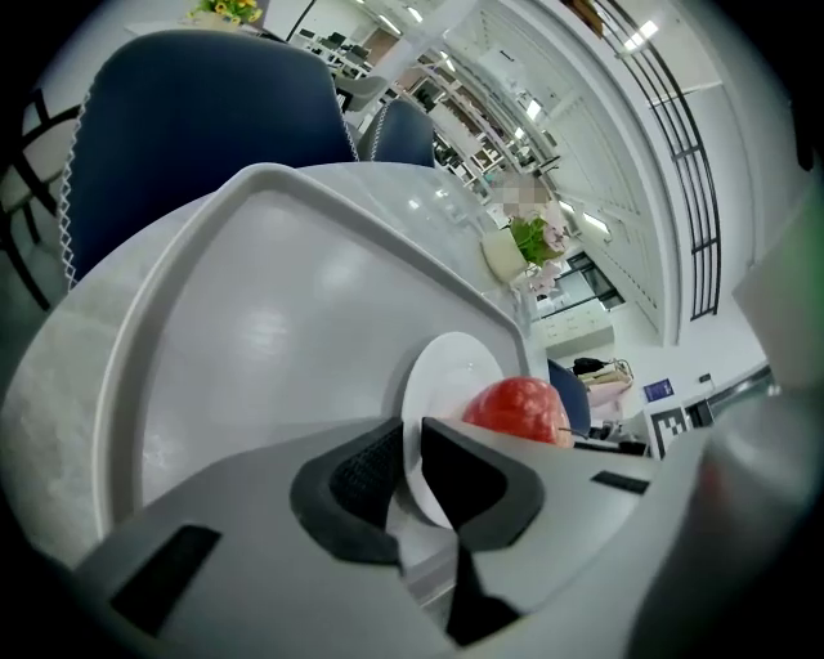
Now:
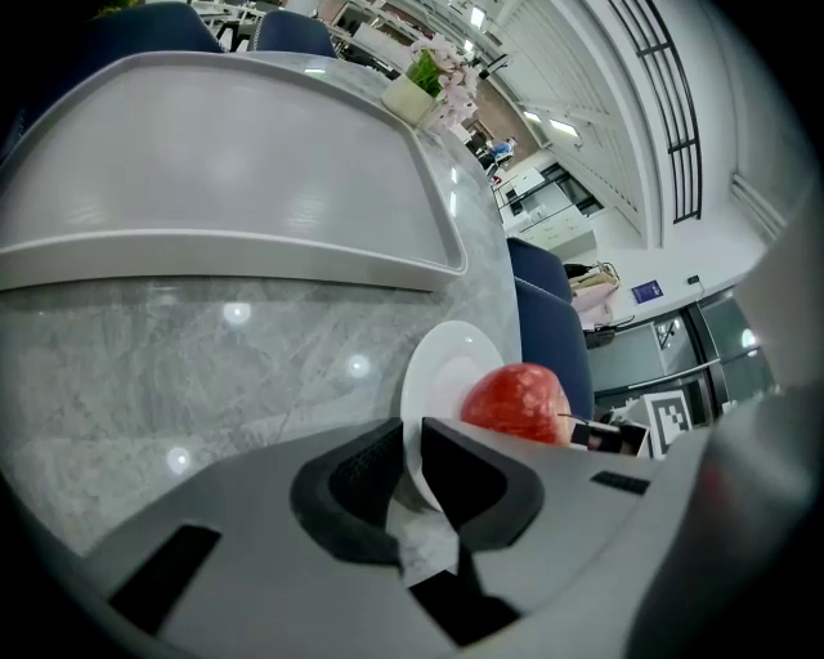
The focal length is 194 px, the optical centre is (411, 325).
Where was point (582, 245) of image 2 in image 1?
[601, 339]
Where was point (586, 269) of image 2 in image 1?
[602, 365]
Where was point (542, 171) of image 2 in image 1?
[569, 260]
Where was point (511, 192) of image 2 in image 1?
hidden
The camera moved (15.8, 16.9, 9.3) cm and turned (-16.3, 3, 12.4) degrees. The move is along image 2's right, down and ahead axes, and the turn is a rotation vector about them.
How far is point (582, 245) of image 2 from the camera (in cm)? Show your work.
In image 1: (601, 339)
Lens distortion: too large to triangulate
Depth ≈ 272.7 cm
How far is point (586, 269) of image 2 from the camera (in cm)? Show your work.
In image 1: (602, 365)
Lens distortion: too large to triangulate
Depth ≈ 233.4 cm
